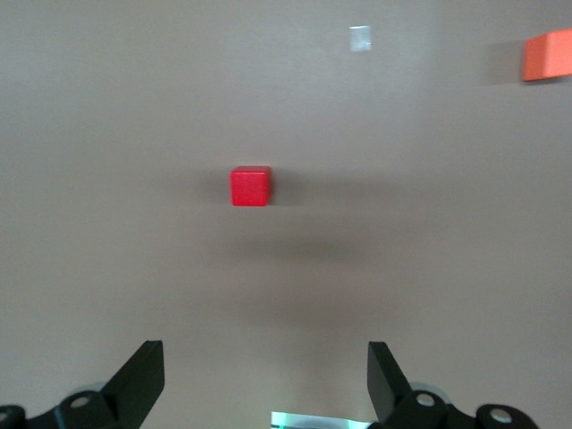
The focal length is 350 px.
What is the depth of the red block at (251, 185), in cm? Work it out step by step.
Actual span ≈ 5.4 cm
Endpoints: (251, 166), (251, 206)
Span in pixels = 206 − 166 = 40 px
Distance = focal length × actual span ÷ span in pixels = 350 × 5.4 ÷ 40 = 47.3 cm
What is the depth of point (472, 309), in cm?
54.9
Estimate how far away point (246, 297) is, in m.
0.572
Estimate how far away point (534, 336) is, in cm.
55.4
